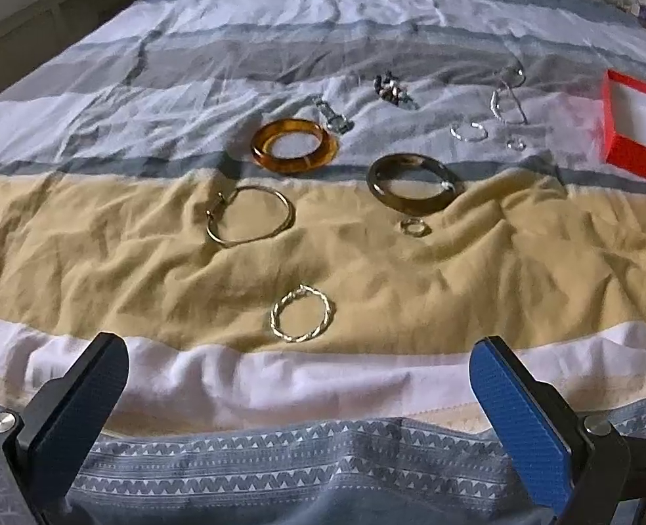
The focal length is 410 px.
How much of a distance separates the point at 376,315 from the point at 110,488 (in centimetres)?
18.6

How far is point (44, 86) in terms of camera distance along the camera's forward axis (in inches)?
21.32

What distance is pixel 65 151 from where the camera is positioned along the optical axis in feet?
1.263

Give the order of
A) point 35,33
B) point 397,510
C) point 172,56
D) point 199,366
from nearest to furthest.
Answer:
point 397,510
point 199,366
point 172,56
point 35,33

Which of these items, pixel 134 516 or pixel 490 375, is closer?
pixel 490 375

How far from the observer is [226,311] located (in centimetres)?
26.7

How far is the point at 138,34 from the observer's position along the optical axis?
0.677m

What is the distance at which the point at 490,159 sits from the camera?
0.353 meters

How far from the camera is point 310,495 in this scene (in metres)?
0.171

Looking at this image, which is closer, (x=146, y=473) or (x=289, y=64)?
(x=146, y=473)

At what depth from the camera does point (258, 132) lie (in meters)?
0.387

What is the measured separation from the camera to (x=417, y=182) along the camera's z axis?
0.340 m

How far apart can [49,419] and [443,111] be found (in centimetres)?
44.2

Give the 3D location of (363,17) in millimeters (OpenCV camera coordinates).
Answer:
(83, -460, 663)

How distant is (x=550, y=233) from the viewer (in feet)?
0.947

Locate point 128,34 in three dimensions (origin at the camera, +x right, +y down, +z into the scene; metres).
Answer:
(-0.417, -0.483, 0.695)

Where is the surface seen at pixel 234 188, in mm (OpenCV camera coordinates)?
(-79, -66, 349)

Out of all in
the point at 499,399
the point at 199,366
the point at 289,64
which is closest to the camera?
the point at 499,399

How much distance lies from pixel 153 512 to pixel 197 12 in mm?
945

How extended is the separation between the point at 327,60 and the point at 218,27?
0.296 metres

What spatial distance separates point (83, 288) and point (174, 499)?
0.603 feet

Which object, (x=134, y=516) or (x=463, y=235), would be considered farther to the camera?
(x=463, y=235)

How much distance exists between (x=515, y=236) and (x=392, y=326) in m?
0.131
